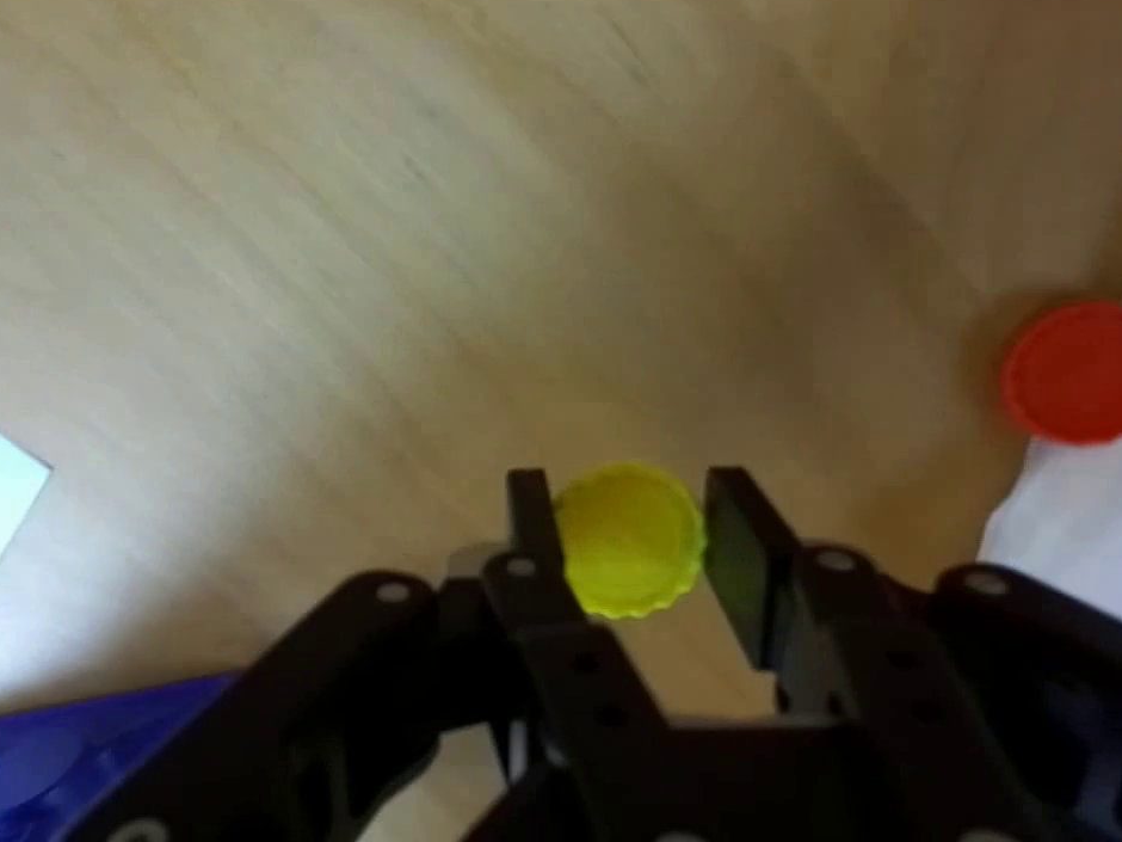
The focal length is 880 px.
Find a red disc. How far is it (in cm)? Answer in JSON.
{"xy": [1091, 373], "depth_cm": 18.5}
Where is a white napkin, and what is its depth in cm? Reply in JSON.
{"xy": [1114, 520], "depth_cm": 20.3}
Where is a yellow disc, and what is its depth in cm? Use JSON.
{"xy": [630, 545], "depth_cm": 16.1}
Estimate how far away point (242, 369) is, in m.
0.207
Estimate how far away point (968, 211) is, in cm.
18.2
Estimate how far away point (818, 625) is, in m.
0.110
